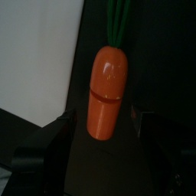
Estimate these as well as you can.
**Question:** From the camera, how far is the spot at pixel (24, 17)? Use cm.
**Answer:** 13.2

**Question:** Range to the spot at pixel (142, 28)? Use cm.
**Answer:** 12.1

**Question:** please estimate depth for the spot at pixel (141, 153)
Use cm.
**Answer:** 16.6

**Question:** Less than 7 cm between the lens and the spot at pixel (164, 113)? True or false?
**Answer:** false

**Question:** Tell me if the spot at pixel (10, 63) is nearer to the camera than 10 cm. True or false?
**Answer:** false

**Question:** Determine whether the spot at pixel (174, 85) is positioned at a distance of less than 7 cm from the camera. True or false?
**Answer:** false

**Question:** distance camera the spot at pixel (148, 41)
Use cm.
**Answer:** 12.3

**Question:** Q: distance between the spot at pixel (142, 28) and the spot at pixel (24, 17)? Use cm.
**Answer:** 12.7

